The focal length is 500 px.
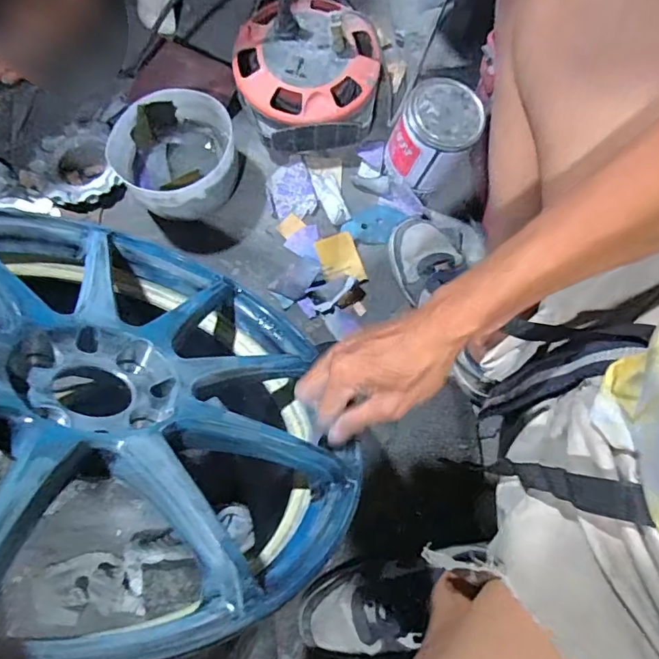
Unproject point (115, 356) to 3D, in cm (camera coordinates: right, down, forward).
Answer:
(-18.6, 2.3, 43.7)

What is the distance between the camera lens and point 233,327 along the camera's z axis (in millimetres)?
564

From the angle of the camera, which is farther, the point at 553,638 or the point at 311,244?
the point at 311,244

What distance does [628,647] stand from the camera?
0.971ft

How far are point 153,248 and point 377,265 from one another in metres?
0.307

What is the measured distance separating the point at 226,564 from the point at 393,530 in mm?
398

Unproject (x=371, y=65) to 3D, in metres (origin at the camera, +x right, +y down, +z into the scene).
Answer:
(0.057, -0.360, 0.690)

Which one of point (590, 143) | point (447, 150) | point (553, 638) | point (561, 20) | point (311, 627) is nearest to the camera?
point (553, 638)

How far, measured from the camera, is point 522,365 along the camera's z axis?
48.3 centimetres

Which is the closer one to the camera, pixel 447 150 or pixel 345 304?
pixel 447 150

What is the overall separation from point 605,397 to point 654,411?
0.183ft

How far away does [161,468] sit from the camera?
32.3 cm

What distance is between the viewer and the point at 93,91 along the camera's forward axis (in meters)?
0.750

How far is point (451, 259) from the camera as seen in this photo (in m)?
0.678

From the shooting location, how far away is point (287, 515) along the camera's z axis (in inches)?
15.58

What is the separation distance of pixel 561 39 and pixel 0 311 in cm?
46.3

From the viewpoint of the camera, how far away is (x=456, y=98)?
2.107ft

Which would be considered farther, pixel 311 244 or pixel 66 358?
pixel 311 244

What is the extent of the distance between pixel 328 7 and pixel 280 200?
0.275m

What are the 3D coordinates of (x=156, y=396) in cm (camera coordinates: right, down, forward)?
(-14.6, 5.6, 42.4)

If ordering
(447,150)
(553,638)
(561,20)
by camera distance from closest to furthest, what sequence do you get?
1. (553,638)
2. (561,20)
3. (447,150)

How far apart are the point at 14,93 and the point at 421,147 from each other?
0.598 m

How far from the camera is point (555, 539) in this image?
37.1 centimetres
